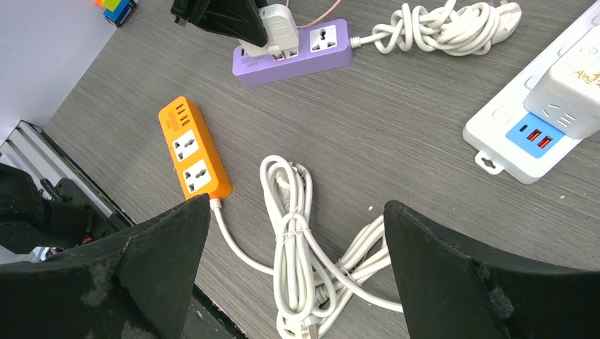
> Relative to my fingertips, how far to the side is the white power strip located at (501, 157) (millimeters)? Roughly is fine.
187 millimetres right to line up with the white power strip located at (501, 157).
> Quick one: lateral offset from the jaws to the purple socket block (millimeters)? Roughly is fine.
About 50 millimetres left, I think.
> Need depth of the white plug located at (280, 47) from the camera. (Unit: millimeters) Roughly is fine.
360 millimetres.
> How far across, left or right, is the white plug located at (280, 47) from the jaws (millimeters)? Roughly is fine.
Approximately 23 millimetres left.
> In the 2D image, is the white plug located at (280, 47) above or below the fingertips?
In the 2D image, the white plug located at (280, 47) is above the fingertips.
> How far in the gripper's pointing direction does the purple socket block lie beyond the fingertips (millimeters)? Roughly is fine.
272 millimetres along the approach axis.
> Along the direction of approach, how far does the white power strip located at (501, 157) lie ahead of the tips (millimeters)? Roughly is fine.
Approximately 106 millimetres.
